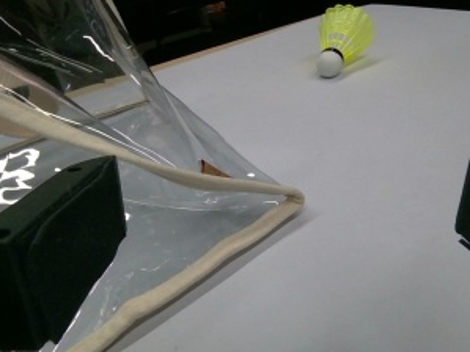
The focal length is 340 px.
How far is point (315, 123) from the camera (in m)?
0.287
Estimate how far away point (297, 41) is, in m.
0.492
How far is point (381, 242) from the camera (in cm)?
17.5
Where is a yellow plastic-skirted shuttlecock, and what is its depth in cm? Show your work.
Position in the image: (346, 25)
Opposite edges: (345, 62), (347, 4)
Apparent size = sqrt((347 - 345)**2 + (62 - 4)**2) = 58 px
Actual size ~ 6.6 cm
Depth = focal length * actual size / apparent size = 340 * 6.6 / 58 = 38.7 cm
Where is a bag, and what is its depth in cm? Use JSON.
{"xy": [51, 95], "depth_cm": 18.3}
